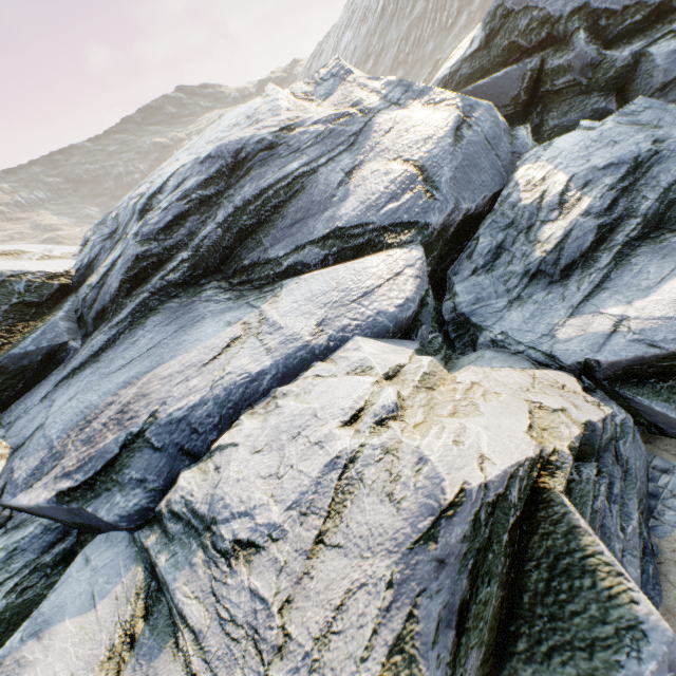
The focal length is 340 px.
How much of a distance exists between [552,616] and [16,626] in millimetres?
8152

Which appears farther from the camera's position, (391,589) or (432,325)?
(432,325)

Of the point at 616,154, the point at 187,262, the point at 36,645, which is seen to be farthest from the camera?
the point at 187,262

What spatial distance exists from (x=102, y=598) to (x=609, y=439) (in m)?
6.85

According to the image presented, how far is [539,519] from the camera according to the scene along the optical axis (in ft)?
9.52

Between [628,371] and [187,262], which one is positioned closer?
[628,371]

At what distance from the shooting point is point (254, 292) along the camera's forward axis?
8242 millimetres

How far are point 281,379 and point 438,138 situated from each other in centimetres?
671

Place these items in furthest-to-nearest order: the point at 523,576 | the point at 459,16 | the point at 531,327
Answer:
the point at 459,16 → the point at 531,327 → the point at 523,576

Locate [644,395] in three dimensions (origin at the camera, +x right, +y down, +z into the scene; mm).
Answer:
(4401, 826, 4848)

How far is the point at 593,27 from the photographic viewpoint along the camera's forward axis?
379 inches

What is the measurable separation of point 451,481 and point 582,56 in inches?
520

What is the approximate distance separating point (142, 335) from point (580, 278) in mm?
9641

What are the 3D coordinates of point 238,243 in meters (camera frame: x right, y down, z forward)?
(-2.75, -2.60, 9.30)

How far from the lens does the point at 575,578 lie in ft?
8.17

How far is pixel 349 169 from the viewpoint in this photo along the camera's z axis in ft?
28.9

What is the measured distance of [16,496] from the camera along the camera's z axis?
609 centimetres

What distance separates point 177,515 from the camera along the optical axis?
4.26 metres

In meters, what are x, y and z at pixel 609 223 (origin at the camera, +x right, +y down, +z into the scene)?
(4.92, -2.07, 6.11)

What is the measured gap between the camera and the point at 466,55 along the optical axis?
13477 mm

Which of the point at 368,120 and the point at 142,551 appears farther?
the point at 368,120

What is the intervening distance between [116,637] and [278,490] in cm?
285

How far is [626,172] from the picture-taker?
6383 mm
